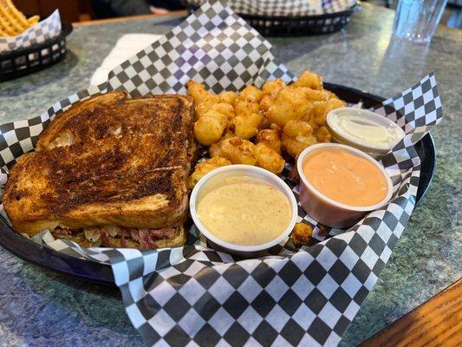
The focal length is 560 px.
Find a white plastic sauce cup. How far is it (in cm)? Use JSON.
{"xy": [240, 173], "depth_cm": 39.7}
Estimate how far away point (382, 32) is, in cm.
75.2
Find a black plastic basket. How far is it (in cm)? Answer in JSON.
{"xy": [299, 22], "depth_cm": 68.2}
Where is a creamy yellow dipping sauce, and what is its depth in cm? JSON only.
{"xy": [244, 211], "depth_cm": 36.5}
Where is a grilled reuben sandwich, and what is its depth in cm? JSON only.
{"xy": [107, 173], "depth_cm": 38.0}
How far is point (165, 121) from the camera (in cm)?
42.5
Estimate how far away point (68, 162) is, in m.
0.39
